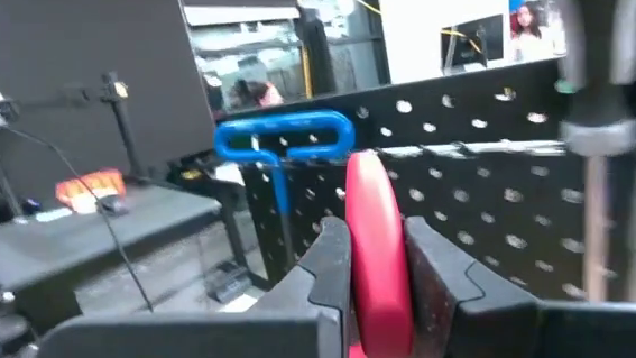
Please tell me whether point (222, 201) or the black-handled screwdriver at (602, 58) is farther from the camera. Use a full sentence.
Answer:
Seen from the camera, of point (222, 201) and the black-handled screwdriver at (602, 58) the further one is point (222, 201).
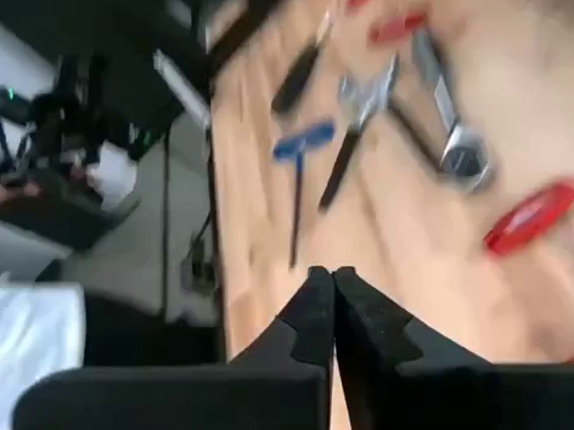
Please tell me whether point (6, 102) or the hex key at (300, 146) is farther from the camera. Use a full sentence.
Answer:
Seen from the camera, of point (6, 102) and the hex key at (300, 146) the further one is point (6, 102).
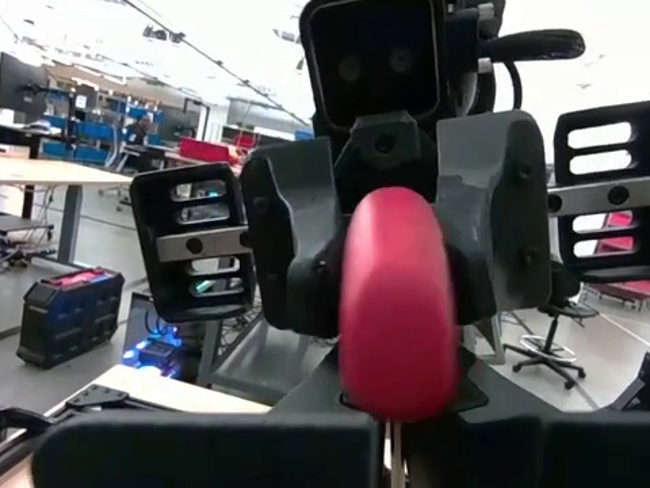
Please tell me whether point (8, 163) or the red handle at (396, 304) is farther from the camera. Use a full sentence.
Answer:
Seen from the camera, of point (8, 163) and the red handle at (396, 304) the further one is point (8, 163).
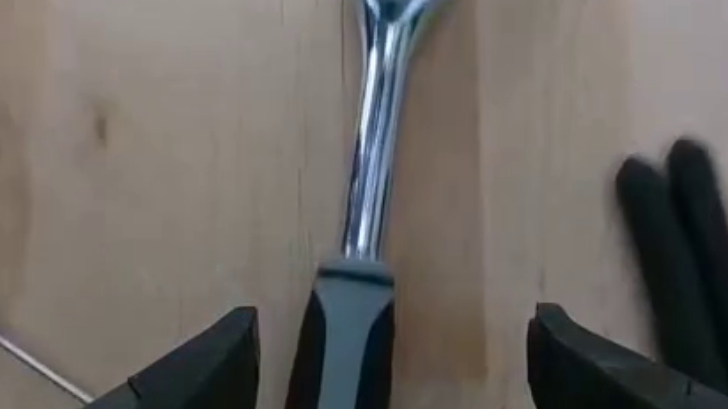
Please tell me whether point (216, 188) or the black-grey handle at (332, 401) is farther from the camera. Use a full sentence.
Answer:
Seen from the camera, of point (216, 188) and the black-grey handle at (332, 401) the further one is point (216, 188).
